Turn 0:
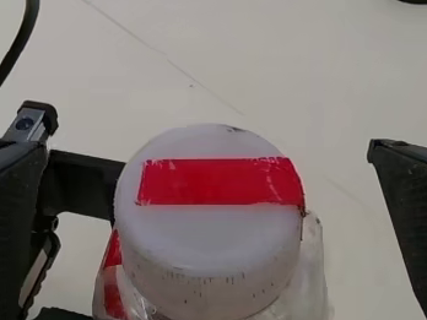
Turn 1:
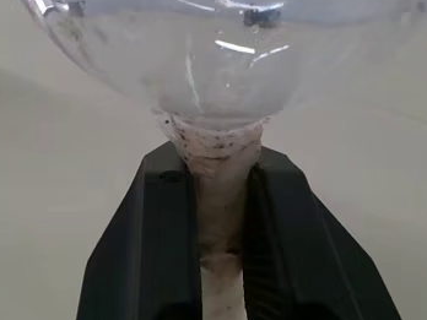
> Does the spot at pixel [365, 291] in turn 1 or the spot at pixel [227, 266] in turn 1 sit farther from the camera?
spot at pixel [227, 266] in turn 1
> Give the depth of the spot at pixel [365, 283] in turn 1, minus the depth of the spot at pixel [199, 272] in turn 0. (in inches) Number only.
-1
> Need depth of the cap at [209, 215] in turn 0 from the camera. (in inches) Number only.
4
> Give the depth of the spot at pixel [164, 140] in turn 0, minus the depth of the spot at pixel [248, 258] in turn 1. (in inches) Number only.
1
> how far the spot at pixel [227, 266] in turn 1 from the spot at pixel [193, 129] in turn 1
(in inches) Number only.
1
